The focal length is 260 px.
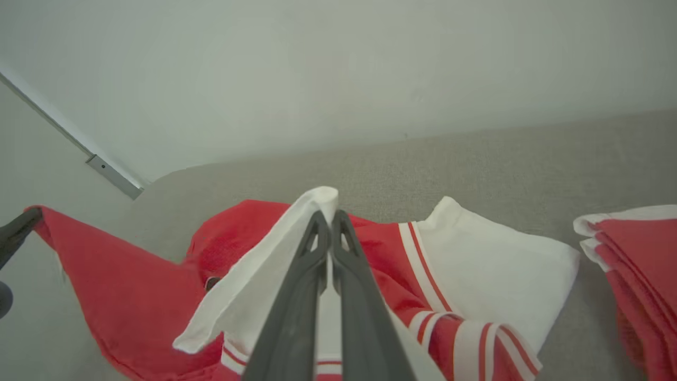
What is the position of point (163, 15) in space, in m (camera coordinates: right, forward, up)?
(-0.329, 0.470, 0.329)

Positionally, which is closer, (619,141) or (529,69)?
(619,141)

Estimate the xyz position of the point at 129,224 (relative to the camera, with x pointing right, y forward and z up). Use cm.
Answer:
(-39.7, 48.0, -6.8)

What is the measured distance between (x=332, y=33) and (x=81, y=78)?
704 mm

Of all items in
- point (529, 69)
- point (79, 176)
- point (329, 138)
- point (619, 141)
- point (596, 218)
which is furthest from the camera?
point (79, 176)

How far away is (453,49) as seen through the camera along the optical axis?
394mm

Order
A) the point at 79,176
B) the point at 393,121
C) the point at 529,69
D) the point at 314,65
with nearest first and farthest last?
the point at 529,69 → the point at 314,65 → the point at 393,121 → the point at 79,176

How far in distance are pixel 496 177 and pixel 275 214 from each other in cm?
25.9

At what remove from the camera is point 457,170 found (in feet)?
0.996

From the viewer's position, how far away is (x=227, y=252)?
299mm

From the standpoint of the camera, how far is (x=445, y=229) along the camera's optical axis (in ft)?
0.821

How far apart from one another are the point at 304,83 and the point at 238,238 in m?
0.332

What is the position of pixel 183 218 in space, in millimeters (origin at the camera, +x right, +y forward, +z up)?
(-252, 417, -48)

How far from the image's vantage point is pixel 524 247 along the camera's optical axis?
214mm

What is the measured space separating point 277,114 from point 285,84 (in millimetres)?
78

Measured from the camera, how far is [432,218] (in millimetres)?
262

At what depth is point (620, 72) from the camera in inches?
13.91

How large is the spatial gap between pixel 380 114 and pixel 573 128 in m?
0.301

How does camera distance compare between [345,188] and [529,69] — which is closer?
[345,188]

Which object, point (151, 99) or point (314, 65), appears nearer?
point (314, 65)

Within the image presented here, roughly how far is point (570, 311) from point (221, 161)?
2.570ft

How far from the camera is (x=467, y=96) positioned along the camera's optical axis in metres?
0.442

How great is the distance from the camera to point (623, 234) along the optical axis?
14.9 centimetres
